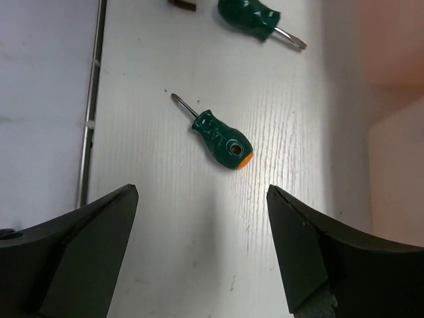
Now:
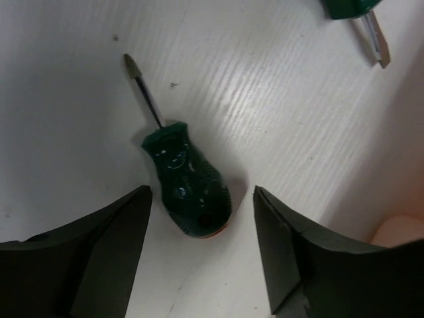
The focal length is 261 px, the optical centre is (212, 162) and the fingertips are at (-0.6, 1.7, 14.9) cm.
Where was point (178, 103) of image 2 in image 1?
[204, 108]
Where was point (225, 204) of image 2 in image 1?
[247, 144]
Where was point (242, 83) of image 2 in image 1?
[232, 88]
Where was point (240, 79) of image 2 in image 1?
[230, 87]
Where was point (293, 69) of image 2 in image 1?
[257, 71]
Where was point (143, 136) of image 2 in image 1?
[191, 125]
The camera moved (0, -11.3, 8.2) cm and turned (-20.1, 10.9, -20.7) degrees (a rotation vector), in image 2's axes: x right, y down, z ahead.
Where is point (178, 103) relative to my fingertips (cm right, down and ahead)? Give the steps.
Same point in image 1: (204, 108)
Lens distortion: small
With the camera's turn undone = (204, 108) rotated by (20.1, -10.9, 20.7) degrees = (191, -9)
Shift in y = -9 - 103 = -112 px
Pixels from centre = -9 - 162 = -171 px
Depth = (focal length * move down - pixels from centre * move ahead) / shift = (261 * (-11.3) - (-171) * 8.2) / (-112) = (-2949.3 - (-1402.2)) / (-112) = -1547.1 / (-112) = 13.8 cm
Right of the camera = (x - centre x) * depth / focal length = (178 - 212) * 13.8 / 261 = -1.8 cm
Down from the camera = (y - centre y) * depth / focal length = (103 - 162) * 13.8 / 261 = -3.1 cm
From the fingertips = (right, down, depth) - fingertips = (-1.8, -3.1, 13.8) - (-0.6, 1.7, 14.9) = (-1.2, -4.8, -1.1) cm
Between the fingers? no
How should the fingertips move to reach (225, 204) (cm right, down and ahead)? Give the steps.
Same point in image 1: (247, 144)
Lens distortion: small
With the camera's turn undone = (247, 144) rotated by (20.1, -10.9, 20.7) degrees = (220, 54)
Shift in y = 54 - 204 = -150 px
Pixels from centre = 54 - 162 = -108 px
Depth = (focal length * move down - pixels from centre * move ahead) / shift = (261 * (-11.3) - (-108) * 8.2) / (-150) = (-2949.3 - (-885.6)) / (-150) = -2063.7 / (-150) = 13.8 cm
Right of the camera = (x - centre x) * depth / focal length = (225 - 212) * 13.8 / 261 = 0.7 cm
Down from the camera = (y - centre y) * depth / focal length = (204 - 162) * 13.8 / 261 = 2.2 cm
From the fingertips = (right, down, depth) - fingertips = (0.7, 2.2, 13.8) - (-0.6, 1.7, 14.9) = (1.3, 0.5, -1.1) cm
Between the fingers? yes
